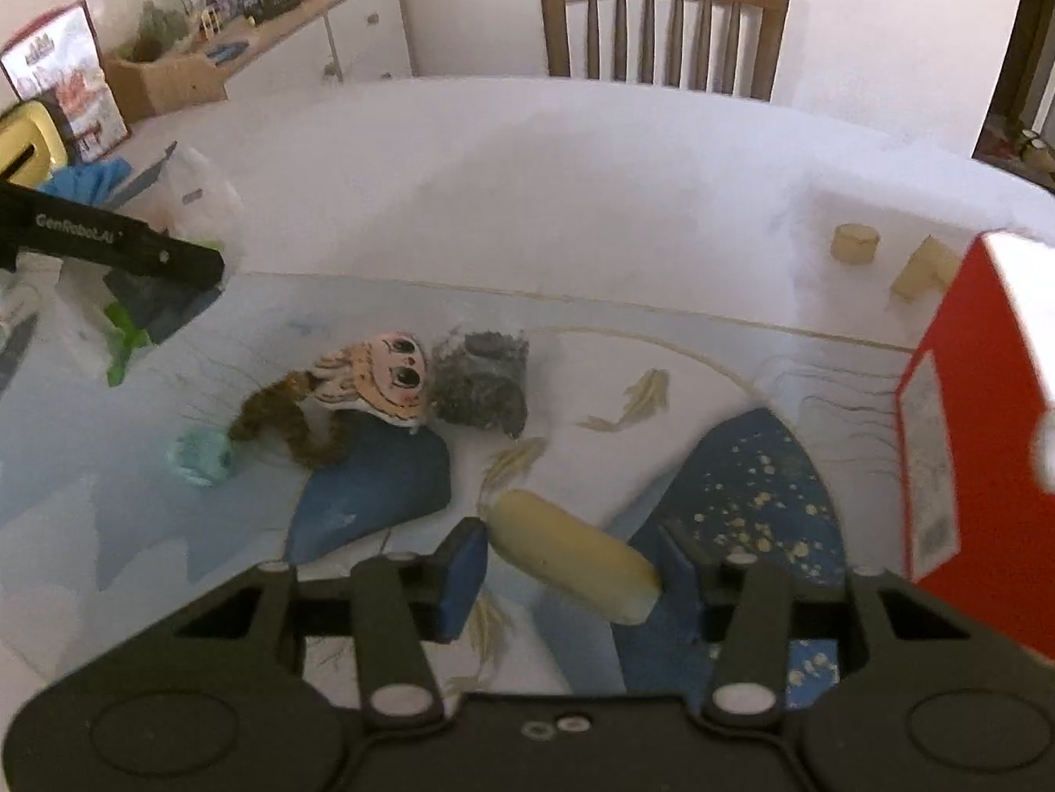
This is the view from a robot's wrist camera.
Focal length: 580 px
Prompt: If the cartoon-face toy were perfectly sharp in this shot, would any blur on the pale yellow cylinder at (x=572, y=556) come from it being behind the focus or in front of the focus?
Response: in front of the focus

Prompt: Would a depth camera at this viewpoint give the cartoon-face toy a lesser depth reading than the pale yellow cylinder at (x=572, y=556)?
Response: no

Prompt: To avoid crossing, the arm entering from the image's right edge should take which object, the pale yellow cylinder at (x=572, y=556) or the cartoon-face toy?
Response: the pale yellow cylinder

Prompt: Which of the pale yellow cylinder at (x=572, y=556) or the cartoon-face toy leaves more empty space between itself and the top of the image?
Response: the pale yellow cylinder

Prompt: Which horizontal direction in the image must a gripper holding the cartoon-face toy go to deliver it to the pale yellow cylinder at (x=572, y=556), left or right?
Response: right

